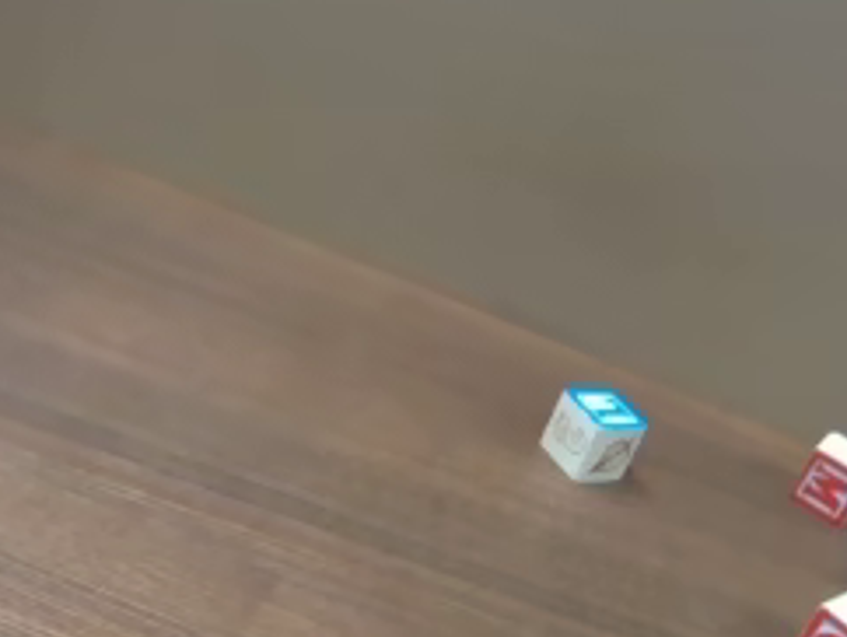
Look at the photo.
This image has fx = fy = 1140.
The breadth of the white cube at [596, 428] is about 3.9 cm.
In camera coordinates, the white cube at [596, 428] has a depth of 49.5 cm.
